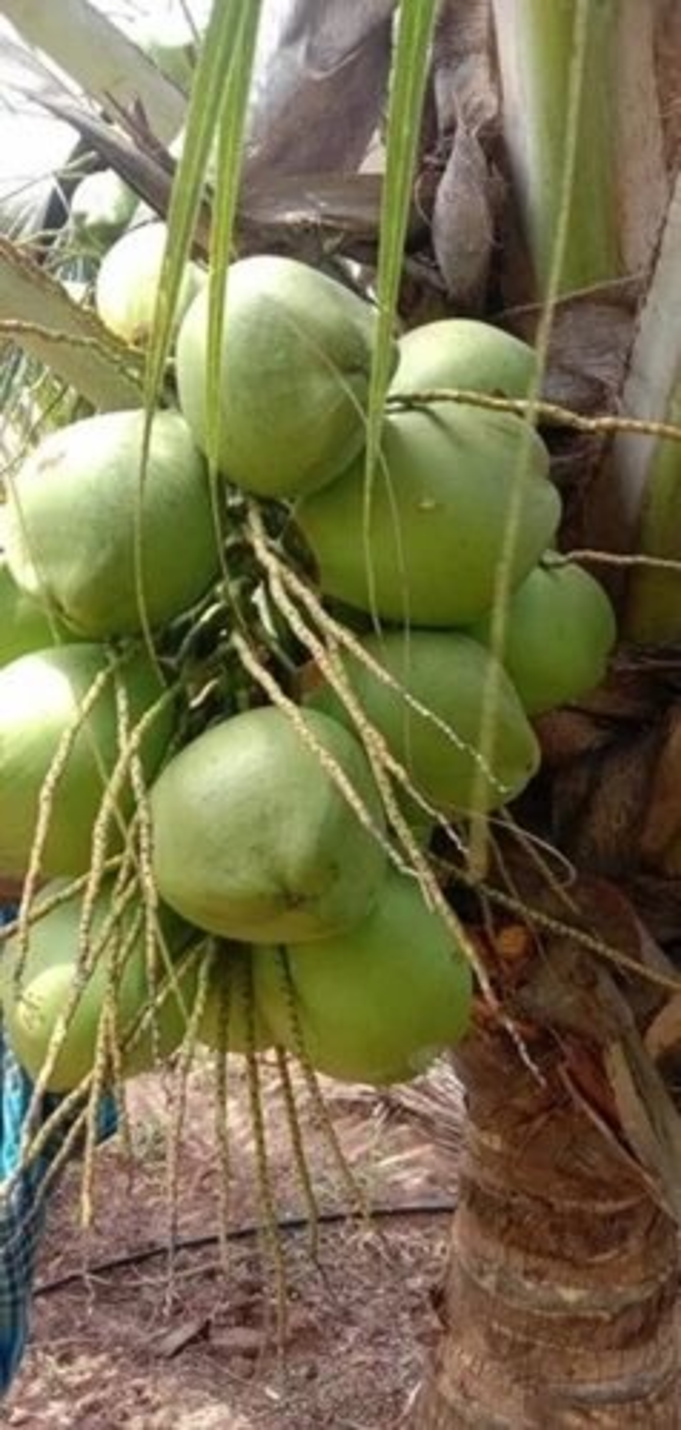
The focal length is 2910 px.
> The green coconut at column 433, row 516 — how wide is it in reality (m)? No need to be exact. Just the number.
0.16
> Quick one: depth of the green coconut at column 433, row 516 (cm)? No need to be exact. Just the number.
222
